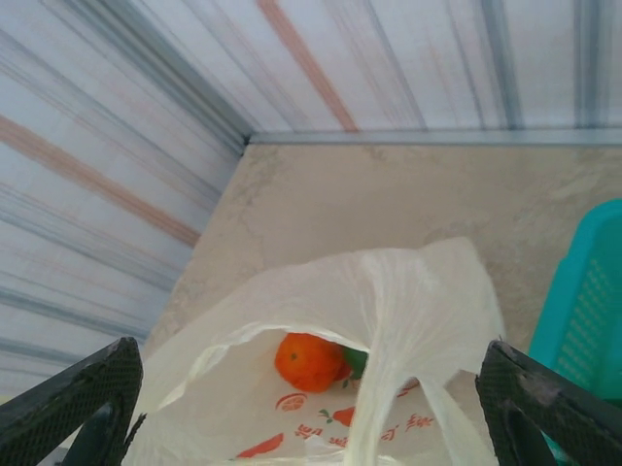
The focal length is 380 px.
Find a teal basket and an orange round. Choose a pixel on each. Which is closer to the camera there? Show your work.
Teal basket: pixel (577, 337), depth ≈ 30.1 cm
Orange round: pixel (307, 359), depth ≈ 42.9 cm
Compare the depths: 30.1 < 42.9
Answer: teal basket
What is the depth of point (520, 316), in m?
0.393
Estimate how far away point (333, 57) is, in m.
0.541
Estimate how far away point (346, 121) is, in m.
0.672
